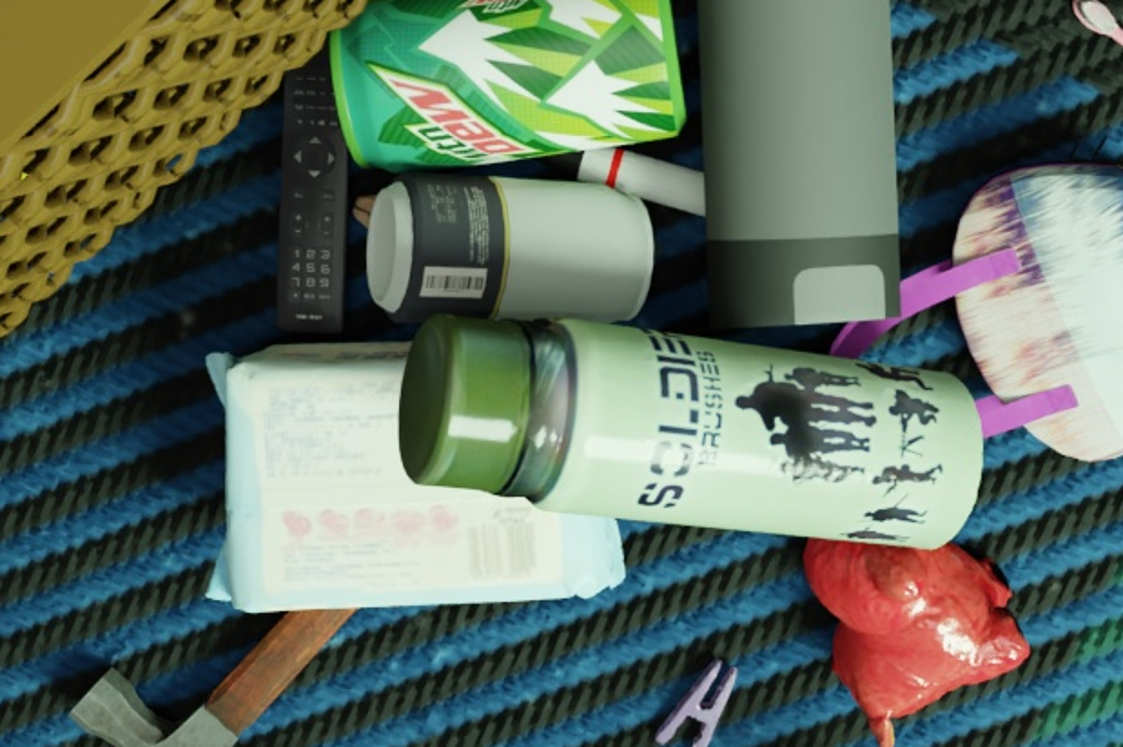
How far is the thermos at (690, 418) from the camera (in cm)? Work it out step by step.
Edge pixels: (400, 396), (984, 462)
True size parallel to the image plane: about 23.6 cm
Size in the image = sqrt((984 - 400)^2 + (462 - 396)^2) = 588 px
Focal length: about 1660 px
Depth = focal length * true size / size in the image = 1660 * 23.6 / 588 = 66.6 cm
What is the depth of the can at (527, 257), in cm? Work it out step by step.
Edge pixels: (366, 248), (654, 248)
True size parallel to the image plane: about 12.6 cm
Size in the image = 654 - 366 = 288 px
Depth = focal length * true size / size in the image = 1660 * 12.6 / 288 = 72.6 cm
